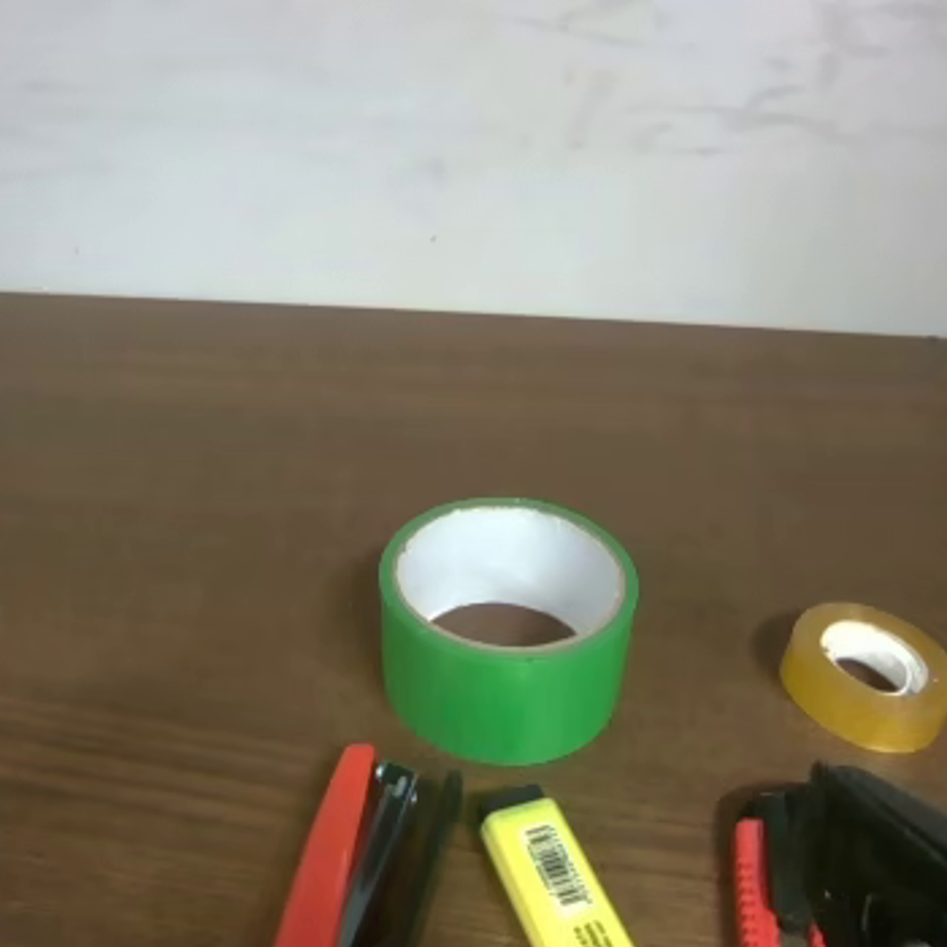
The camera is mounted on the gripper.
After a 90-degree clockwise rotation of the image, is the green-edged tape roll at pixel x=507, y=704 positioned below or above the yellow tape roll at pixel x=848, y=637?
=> Above.
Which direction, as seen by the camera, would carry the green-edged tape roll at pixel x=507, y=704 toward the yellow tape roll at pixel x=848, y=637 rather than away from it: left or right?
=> Right.
